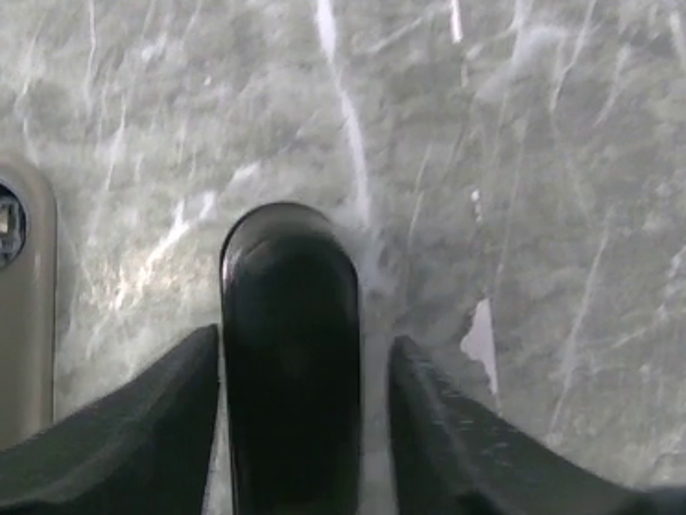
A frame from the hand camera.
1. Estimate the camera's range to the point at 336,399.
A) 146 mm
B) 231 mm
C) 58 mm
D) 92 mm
A
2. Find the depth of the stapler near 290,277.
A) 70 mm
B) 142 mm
B
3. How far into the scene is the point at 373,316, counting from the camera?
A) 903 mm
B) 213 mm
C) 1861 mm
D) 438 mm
B
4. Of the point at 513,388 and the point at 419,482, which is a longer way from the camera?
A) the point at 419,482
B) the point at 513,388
B
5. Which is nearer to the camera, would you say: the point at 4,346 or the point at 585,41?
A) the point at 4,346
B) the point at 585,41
A
